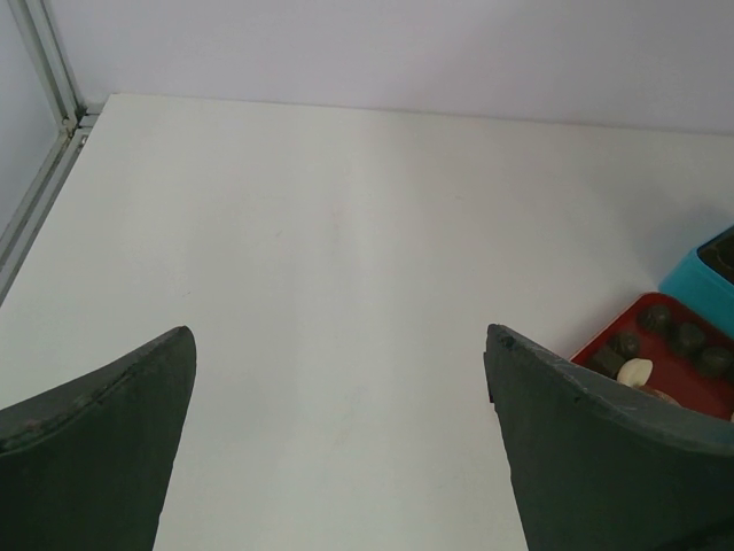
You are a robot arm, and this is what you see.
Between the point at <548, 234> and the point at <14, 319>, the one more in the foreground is the point at <14, 319>.
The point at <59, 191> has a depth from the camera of 55.9 centimeters.
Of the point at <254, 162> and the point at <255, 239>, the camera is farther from the point at <254, 162>.
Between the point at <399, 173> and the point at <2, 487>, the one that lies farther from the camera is the point at <399, 173>.
